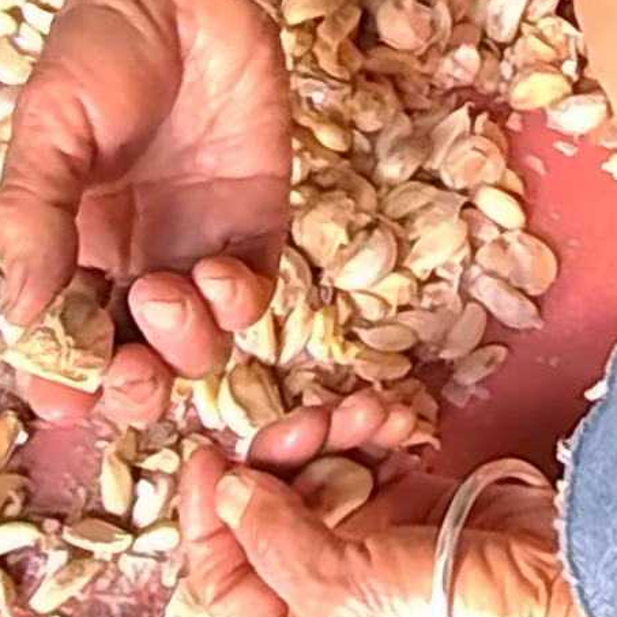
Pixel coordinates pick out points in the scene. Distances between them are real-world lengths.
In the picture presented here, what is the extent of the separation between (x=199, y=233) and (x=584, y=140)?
221 millimetres

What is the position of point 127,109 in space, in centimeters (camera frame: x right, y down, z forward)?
(-4.9, -5.4, 28.6)

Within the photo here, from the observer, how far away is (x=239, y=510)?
0.314 meters

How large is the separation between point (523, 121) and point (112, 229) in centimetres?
22.1

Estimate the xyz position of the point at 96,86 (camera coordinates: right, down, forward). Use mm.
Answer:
(-57, -59, 280)

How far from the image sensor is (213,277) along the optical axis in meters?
0.269

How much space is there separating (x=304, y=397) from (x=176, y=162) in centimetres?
12.4

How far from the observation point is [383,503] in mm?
331

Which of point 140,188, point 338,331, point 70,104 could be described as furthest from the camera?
point 338,331

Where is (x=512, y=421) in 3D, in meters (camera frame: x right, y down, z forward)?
(0.077, 0.042, 0.396)

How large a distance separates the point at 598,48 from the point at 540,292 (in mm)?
120

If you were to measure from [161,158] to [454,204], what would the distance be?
0.478 ft

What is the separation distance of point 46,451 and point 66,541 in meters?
0.036

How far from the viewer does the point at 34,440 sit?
40.6cm

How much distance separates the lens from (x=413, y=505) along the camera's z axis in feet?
1.085

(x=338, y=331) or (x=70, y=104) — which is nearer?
(x=70, y=104)

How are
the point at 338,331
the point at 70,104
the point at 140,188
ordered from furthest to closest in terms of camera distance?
the point at 338,331 > the point at 140,188 > the point at 70,104

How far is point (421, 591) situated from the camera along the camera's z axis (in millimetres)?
266

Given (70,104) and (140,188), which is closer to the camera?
(70,104)

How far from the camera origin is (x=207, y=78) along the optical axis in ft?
0.993

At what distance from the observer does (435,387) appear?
1.328 ft

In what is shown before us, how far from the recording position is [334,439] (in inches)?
12.63
